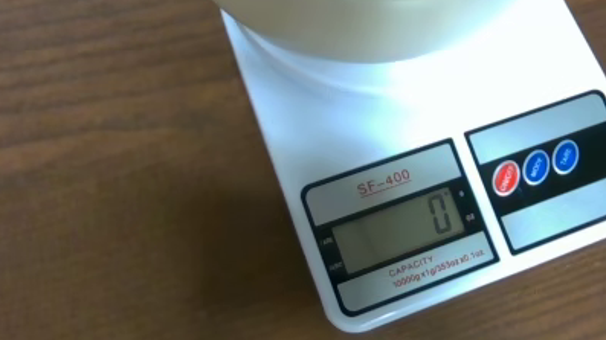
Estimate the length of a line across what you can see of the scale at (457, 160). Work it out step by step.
Physical size ≈ 15.1 cm
Opposite edges: (278, 178), (597, 62)
Size in the image = sqrt((597 - 278)^2 + (178 - 62)^2) = 339 px
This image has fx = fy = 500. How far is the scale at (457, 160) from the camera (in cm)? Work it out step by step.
Depth = focal length * physical size / size in the image = 500 * 15.1 / 339 = 22.3 cm
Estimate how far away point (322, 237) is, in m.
0.198
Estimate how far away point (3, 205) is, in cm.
21.1
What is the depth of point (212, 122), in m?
0.227
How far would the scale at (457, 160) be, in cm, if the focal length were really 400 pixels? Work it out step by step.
Depth = focal length * physical size / size in the image = 400 * 15.1 / 339 = 17.8 cm
